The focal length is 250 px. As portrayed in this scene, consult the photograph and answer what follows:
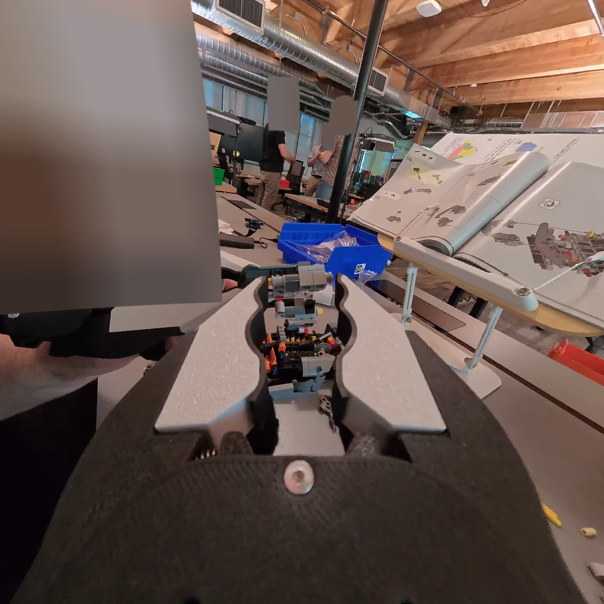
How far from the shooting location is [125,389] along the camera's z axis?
28.5 cm

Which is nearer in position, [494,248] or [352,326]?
[352,326]

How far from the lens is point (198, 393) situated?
70mm

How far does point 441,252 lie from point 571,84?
727.7 centimetres

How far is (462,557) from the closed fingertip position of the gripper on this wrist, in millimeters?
128

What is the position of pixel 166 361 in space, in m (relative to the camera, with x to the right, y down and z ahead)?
(-0.042, 0.019, 0.079)

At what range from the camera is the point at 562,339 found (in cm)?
256.0

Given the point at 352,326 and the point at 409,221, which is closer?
the point at 352,326

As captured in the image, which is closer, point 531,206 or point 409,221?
point 531,206

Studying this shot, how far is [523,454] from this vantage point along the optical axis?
0.307 metres

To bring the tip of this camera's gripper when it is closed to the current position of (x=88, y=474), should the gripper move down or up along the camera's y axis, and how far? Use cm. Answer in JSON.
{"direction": "down", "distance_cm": 5.1}

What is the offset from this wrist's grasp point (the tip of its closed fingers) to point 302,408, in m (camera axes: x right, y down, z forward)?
(0.000, 0.143, 0.154)

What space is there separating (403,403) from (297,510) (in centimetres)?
3.7

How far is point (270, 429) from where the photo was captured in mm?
272

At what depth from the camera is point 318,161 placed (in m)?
3.435

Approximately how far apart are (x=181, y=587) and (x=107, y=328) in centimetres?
15.1

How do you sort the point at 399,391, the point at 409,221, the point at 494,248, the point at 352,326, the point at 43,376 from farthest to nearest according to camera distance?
the point at 409,221 > the point at 494,248 > the point at 43,376 > the point at 352,326 > the point at 399,391

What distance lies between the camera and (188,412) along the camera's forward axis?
0.213 feet

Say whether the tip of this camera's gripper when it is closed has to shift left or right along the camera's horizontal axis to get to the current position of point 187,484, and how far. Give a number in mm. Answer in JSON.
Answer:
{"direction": "left", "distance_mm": 22}

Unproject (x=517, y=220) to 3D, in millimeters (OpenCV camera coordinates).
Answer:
(282, -107, 333)

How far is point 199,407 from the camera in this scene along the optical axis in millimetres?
66

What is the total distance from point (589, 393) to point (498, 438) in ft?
2.007

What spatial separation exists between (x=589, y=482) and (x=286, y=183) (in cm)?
477.0

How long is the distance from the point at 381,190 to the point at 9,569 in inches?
26.00

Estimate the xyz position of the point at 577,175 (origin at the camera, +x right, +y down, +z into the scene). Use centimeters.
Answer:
(35.7, -16.4, 32.8)

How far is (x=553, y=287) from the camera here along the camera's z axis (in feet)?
0.933

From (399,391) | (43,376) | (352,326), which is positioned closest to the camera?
(399,391)
